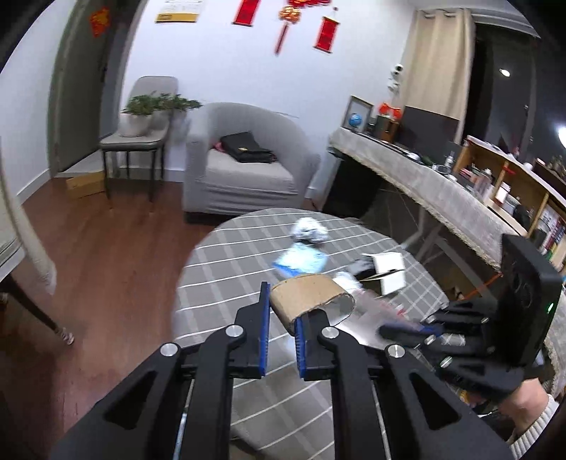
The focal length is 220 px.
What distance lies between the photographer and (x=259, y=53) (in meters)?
1.146

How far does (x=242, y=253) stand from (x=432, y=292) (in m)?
0.382

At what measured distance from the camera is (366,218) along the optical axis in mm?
1858

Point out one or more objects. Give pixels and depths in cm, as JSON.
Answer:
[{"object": "long draped desk", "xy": [425, 184], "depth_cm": 87.7}, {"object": "squashed brown cardboard tube", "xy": [311, 295], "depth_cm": 10.1}]

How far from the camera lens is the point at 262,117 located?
4.468 feet

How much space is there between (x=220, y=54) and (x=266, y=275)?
1.583 meters

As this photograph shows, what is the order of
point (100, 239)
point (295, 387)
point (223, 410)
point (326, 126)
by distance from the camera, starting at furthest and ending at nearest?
point (326, 126) > point (100, 239) > point (295, 387) > point (223, 410)

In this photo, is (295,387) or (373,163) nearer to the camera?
(295,387)

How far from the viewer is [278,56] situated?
3.871ft

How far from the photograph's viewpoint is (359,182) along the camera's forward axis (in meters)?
1.639

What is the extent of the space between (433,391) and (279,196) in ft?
3.824

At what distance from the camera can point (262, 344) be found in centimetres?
7.6

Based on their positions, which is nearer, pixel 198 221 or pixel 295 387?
pixel 295 387

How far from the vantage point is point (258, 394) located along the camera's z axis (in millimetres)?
158

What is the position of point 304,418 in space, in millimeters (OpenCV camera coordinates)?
(21, 168, 144)

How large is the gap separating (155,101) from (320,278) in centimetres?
136.5

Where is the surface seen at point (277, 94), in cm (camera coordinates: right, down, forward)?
(-3.1, -103.5, 137.0)

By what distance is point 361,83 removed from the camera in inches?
55.39
